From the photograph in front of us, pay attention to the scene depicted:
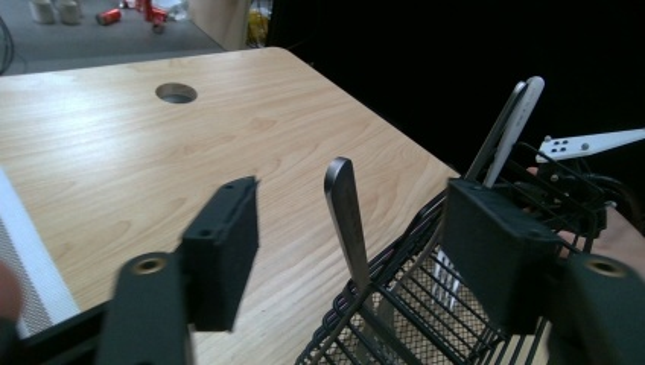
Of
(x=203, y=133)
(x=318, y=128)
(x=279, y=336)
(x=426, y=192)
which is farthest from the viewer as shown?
(x=318, y=128)

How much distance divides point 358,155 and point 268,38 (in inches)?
50.86

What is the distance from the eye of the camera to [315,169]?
385 millimetres

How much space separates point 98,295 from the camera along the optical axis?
0.740 ft

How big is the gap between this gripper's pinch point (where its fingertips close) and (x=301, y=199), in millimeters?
233

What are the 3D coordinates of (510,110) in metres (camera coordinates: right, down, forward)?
(0.089, -0.034, 0.155)

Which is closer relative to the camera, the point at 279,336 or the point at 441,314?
the point at 279,336

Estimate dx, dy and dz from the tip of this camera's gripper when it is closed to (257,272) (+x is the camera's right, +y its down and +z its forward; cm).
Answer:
(-6.3, 6.7, 15.7)

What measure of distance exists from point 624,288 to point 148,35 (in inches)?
90.35

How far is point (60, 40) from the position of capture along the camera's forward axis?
1.63 meters

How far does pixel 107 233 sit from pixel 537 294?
0.29m

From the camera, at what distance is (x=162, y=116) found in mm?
378

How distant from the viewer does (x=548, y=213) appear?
31.8cm

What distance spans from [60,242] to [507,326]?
293 millimetres

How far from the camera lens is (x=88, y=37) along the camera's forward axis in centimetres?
172.3

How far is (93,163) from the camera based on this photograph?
0.30m

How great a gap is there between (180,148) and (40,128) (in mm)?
128

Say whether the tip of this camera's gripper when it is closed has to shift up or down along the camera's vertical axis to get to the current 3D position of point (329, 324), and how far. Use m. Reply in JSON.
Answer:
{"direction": "down", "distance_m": 0.082}

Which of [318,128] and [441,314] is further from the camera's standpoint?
[318,128]

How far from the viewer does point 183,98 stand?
0.42 meters

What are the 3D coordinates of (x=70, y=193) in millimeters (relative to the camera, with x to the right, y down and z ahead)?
(-212, 9, 276)

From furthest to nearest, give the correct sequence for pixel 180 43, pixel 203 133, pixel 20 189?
pixel 180 43, pixel 203 133, pixel 20 189

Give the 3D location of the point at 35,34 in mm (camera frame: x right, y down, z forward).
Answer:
(-1409, -731, 1613)

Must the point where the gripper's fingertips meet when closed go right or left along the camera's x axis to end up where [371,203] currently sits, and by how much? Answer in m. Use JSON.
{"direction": "right", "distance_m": 0.046}

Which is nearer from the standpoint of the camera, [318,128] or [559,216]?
[559,216]

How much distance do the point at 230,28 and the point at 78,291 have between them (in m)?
1.98

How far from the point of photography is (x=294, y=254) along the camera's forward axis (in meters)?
0.29
